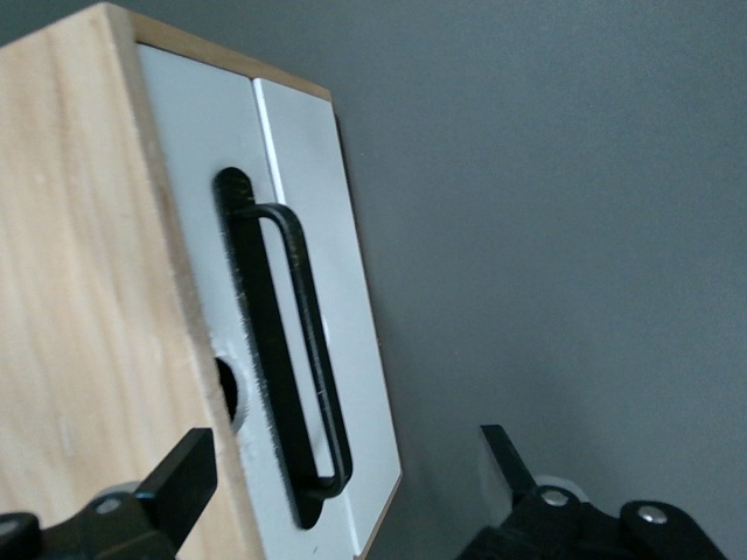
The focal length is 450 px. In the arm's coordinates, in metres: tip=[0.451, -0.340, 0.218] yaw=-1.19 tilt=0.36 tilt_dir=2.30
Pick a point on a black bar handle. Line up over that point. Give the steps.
Black bar handle: pixel (330, 487)
Going straight down, the gripper lands at: (454, 305)
Offset right in the picture ~ -0.043 m
Offset up in the picture ~ -0.069 m
Picture right, in the arm's axes = (cos(yaw), sin(yaw)) = (cos(-1.19), sin(-1.19)) = (0.372, -0.928)
Picture up, in the arm's axes = (-sin(yaw), cos(yaw)) = (0.928, 0.372)
Move = offset right * picture right + offset up * picture up = -0.043 * (0.372, -0.928) + (-0.069) * (0.928, 0.372) = (-0.080, 0.014) m
Target = tip + move = (0.451, -0.340) + (-0.080, 0.014) = (0.371, -0.326) m
Distance to move = sqrt((-0.080)**2 + 0.014**2) = 0.081 m
Already lined up (within 0.02 m)? 0.081 >= 0.02, so no
